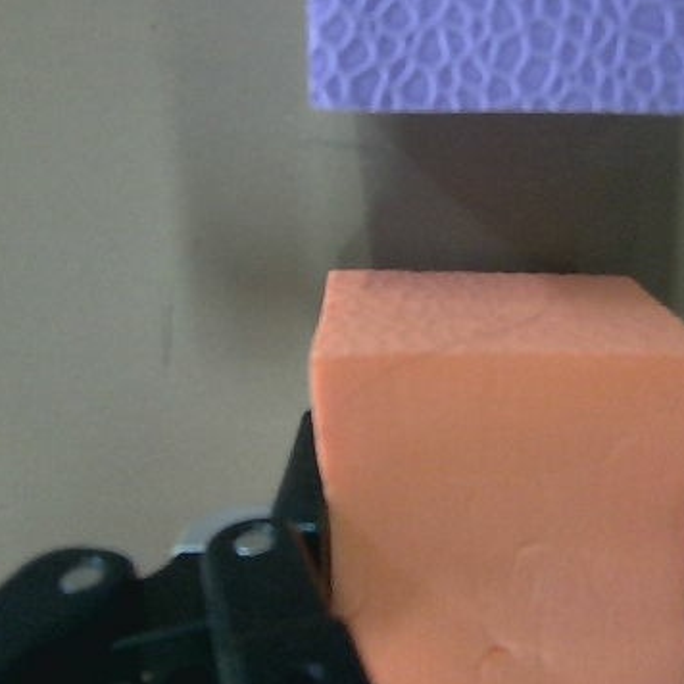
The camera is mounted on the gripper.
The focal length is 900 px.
Query: What planar nudge makes the fingers point straight at the orange block at (x=517, y=427)? Use mm. No need to be exact.
Result: right by 1 mm, then up by 18 mm
